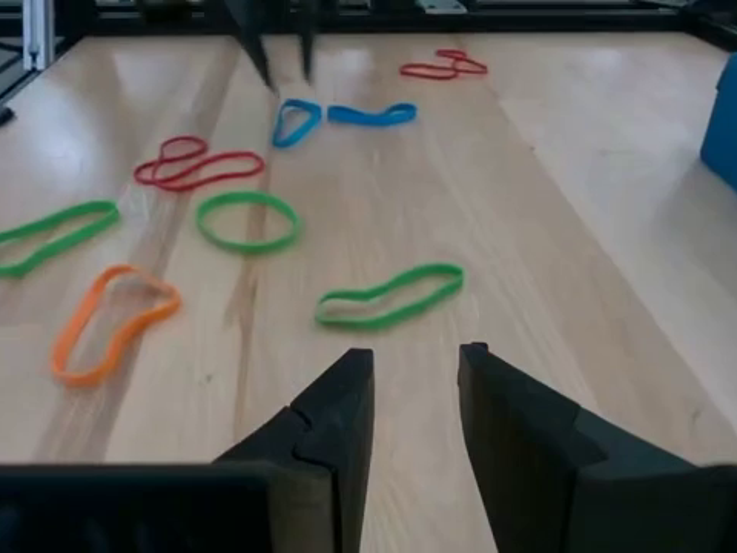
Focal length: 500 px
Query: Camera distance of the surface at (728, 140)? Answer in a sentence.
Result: I'd estimate 0.331m.
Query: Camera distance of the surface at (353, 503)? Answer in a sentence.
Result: I'd estimate 0.076m.
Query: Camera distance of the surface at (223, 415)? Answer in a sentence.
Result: I'd estimate 0.194m.
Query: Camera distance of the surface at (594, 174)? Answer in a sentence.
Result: I'd estimate 0.343m.
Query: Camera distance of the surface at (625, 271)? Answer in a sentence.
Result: I'd estimate 0.266m.
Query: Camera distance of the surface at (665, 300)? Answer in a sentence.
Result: I'd estimate 0.250m.
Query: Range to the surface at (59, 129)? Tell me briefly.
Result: Close to 0.378m.
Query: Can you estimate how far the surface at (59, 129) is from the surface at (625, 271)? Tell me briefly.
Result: Roughly 0.406m.
